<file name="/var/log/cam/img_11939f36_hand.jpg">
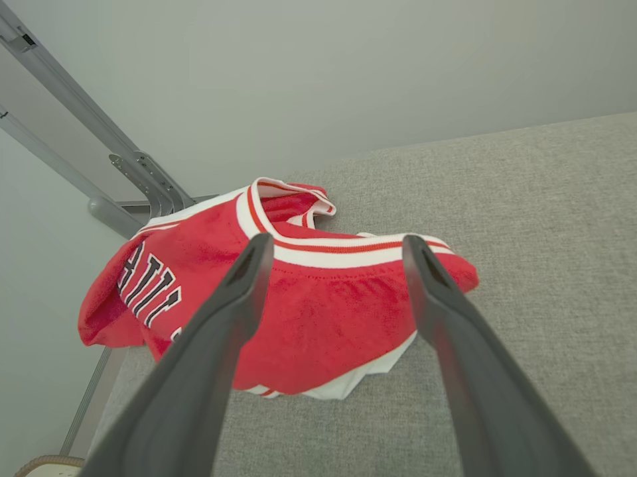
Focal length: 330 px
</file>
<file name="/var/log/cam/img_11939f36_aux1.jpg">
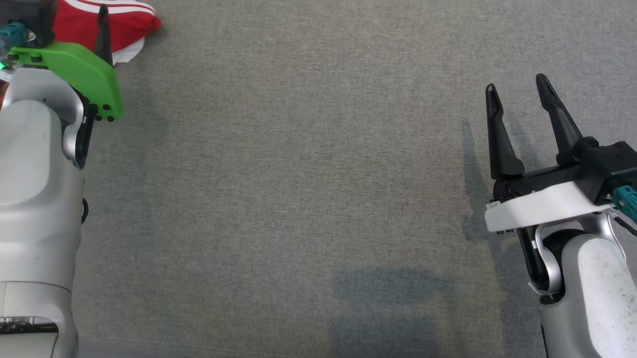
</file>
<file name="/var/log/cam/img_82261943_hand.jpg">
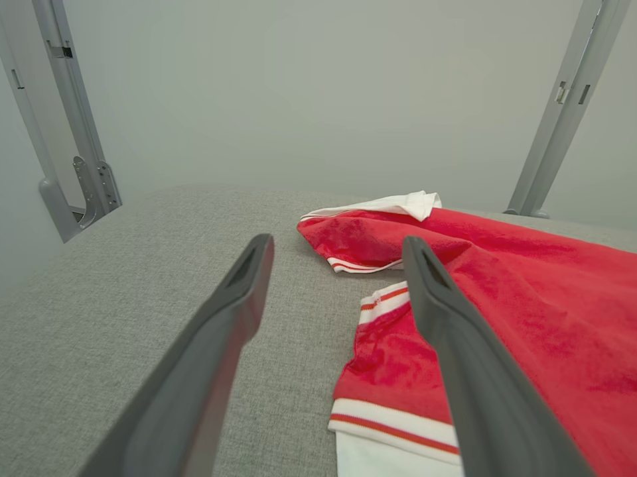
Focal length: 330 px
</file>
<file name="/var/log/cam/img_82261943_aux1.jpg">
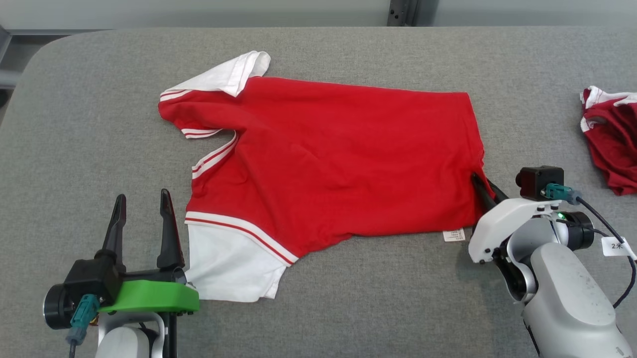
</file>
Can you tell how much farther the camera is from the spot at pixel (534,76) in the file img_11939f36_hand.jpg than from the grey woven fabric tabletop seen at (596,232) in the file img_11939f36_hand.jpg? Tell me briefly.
Close to 27.8 cm.
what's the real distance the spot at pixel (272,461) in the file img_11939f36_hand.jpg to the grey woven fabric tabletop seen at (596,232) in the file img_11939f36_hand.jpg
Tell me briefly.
I'd say 21.4 cm.
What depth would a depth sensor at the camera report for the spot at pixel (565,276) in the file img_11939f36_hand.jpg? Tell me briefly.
Somewhere near 16.7 cm.
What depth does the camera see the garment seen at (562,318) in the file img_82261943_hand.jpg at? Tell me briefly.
I'd say 21.8 cm.
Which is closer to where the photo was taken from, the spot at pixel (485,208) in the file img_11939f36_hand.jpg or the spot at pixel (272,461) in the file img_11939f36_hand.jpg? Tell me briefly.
Going with the spot at pixel (272,461) in the file img_11939f36_hand.jpg.
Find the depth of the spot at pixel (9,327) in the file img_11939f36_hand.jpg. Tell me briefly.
46.2 cm, roughly.
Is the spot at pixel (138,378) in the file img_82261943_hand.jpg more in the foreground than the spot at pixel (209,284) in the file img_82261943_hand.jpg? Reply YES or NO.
YES
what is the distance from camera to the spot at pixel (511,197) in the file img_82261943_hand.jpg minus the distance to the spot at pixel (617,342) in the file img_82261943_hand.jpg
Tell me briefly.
About 46.9 cm.
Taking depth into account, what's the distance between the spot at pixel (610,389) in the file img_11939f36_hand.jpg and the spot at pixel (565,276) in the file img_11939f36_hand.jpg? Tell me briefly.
Approximately 5.6 cm.
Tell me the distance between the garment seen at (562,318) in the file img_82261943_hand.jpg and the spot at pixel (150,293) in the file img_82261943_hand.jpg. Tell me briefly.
It comes to 30.5 cm.
